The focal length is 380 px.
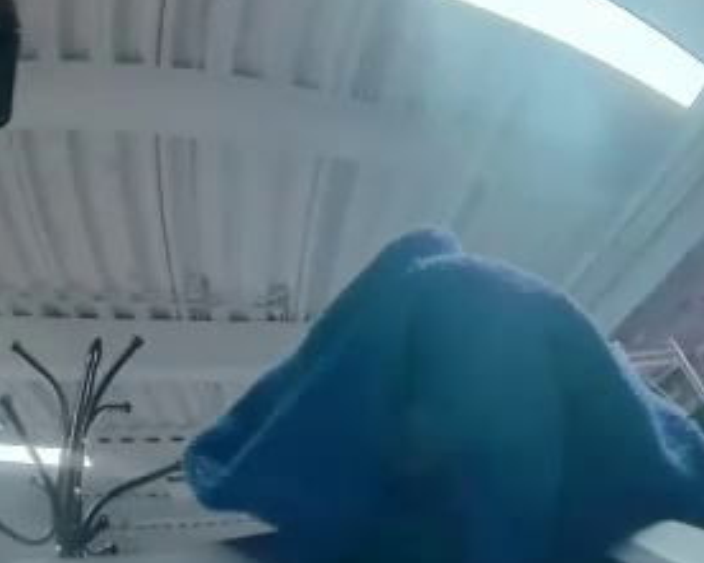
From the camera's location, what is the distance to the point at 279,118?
152.6cm

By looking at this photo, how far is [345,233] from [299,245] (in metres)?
0.278

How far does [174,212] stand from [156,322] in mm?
911

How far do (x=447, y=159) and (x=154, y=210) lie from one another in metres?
1.503

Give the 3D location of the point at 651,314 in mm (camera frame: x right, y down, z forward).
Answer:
(1941, 207, 2005)

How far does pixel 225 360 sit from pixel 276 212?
106.2 centimetres

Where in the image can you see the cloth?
(440, 426)

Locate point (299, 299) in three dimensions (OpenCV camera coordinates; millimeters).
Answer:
(-348, 116, 2690)

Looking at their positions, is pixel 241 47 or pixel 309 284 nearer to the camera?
pixel 241 47

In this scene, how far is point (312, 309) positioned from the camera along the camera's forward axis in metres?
2.782

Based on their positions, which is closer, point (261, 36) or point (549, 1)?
point (549, 1)

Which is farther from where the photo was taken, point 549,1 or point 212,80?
point 212,80

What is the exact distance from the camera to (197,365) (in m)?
2.575

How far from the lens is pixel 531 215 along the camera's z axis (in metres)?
2.292

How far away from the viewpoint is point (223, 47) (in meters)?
1.521

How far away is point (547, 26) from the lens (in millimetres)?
955

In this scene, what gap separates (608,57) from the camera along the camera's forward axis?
100.0 cm

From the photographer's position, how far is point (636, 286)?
2.118 metres
